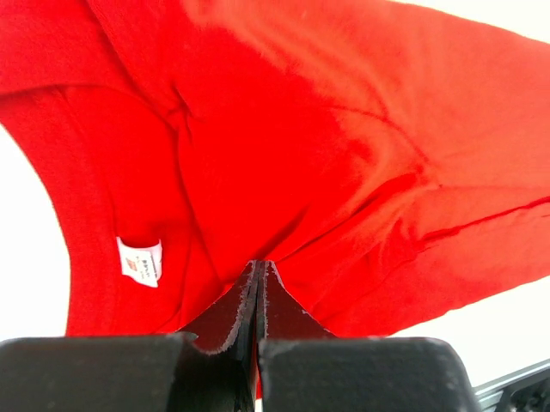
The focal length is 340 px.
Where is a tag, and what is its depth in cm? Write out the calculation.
Position in the image: (139, 260)
Edges: (120, 261), (161, 263)
Apparent size = √((161 − 120)² + (263 − 261)²) = 41 px
Actual size ≈ 2.2 cm
Depth = focal length × actual size ÷ apparent size = 340 × 2.2 ÷ 41 = 18.2 cm
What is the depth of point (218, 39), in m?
0.149
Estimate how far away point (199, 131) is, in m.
0.167
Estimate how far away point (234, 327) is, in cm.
7.8
